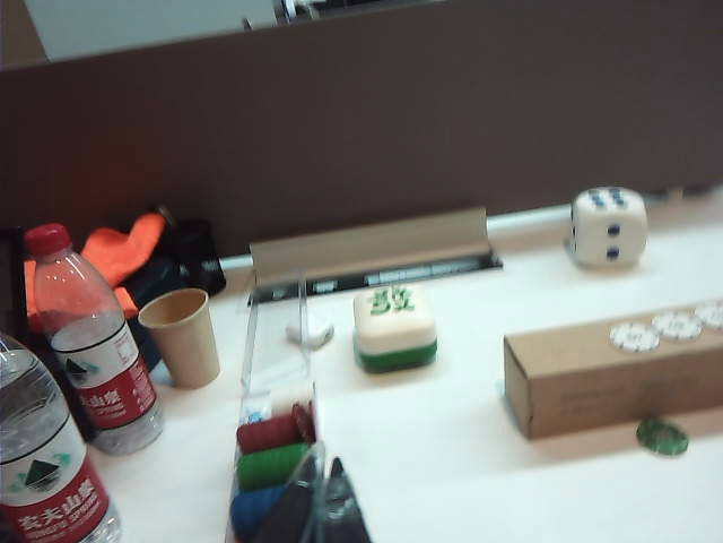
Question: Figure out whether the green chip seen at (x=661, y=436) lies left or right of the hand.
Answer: Right.

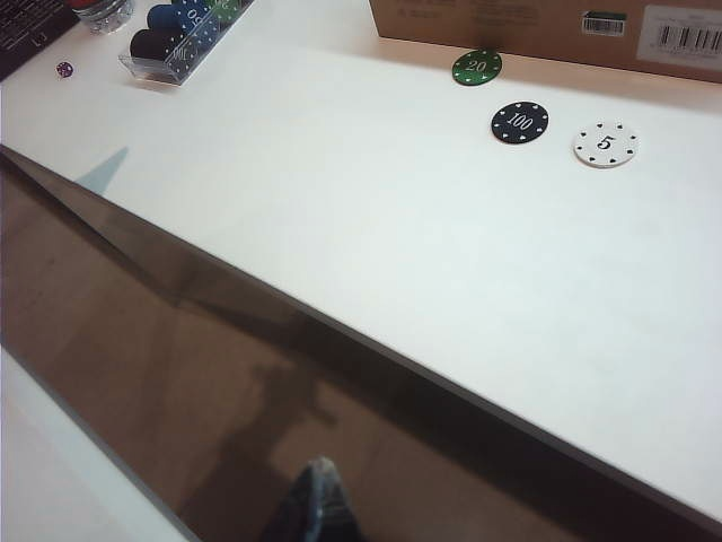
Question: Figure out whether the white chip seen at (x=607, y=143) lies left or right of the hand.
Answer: Right.

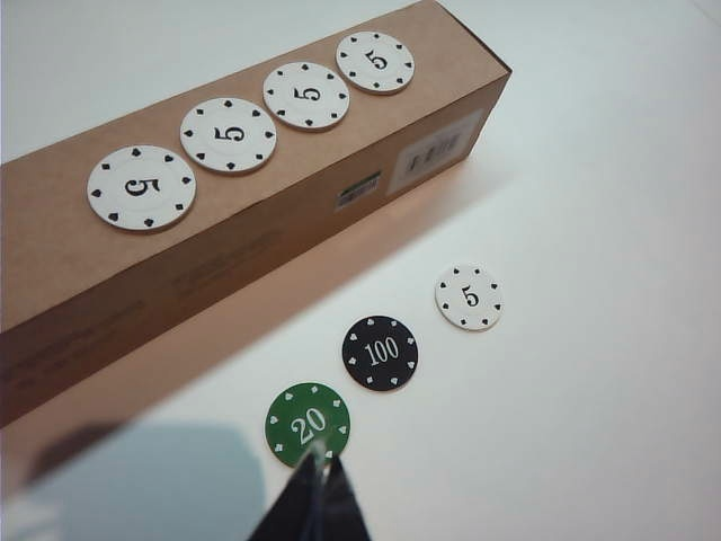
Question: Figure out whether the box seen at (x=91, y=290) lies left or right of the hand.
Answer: Left.

